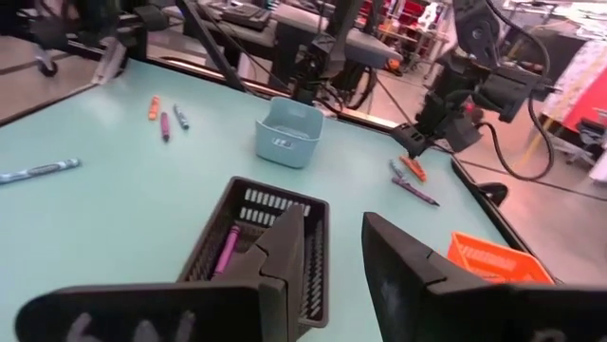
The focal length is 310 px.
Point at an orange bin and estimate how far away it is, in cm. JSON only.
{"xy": [500, 264], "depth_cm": 37.1}
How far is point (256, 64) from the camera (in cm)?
100.9
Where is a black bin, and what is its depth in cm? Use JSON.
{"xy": [253, 202], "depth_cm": 34.5}
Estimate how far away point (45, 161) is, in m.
0.346
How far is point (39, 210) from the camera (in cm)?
29.0
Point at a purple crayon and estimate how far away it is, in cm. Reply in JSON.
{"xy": [234, 231], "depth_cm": 32.9}
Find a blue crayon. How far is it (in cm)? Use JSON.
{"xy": [68, 164], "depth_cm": 34.5}
